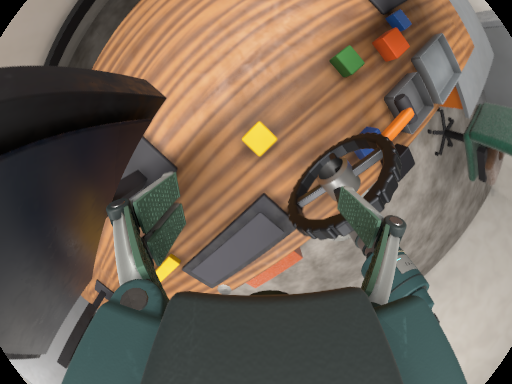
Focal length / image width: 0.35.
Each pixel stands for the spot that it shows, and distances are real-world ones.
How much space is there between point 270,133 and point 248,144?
0.179 ft

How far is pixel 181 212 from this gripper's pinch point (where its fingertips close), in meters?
0.083

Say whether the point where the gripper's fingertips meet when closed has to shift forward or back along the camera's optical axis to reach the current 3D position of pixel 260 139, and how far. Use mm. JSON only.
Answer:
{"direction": "forward", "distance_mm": 210}

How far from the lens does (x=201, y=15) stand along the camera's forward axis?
0.291 meters

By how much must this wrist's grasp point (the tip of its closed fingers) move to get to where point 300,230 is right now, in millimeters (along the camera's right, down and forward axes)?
(71, 58, 118)

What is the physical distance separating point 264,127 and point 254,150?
5.6 centimetres

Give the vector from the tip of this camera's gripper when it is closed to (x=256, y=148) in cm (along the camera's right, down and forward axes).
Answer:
(-0.3, -10.4, 21.9)

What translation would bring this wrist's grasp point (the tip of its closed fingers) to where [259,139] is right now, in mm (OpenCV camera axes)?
(3, -123, 210)

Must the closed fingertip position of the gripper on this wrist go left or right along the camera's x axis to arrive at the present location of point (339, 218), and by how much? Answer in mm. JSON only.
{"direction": "right", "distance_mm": 112}

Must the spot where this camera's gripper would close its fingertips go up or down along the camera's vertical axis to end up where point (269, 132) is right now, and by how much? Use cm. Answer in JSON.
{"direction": "up", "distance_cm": 13.7}

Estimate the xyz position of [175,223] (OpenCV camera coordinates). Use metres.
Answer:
(-0.078, 0.031, 0.161)

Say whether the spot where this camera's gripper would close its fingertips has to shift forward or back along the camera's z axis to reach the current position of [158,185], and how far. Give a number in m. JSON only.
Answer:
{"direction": "back", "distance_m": 0.043}

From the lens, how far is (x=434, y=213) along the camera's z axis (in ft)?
4.764

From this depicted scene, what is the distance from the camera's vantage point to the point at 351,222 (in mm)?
146

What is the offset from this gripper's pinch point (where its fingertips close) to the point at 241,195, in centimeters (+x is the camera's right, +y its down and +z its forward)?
(-4.4, 0.3, 32.0)

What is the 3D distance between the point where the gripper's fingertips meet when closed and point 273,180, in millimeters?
307

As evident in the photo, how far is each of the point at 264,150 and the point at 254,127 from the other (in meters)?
0.056

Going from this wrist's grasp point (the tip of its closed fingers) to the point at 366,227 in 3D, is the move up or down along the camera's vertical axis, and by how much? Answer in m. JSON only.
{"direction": "down", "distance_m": 0.021}

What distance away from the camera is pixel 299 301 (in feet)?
0.070

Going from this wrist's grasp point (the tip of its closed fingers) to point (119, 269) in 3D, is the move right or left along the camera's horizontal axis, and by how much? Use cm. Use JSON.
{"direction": "left", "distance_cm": 6.3}
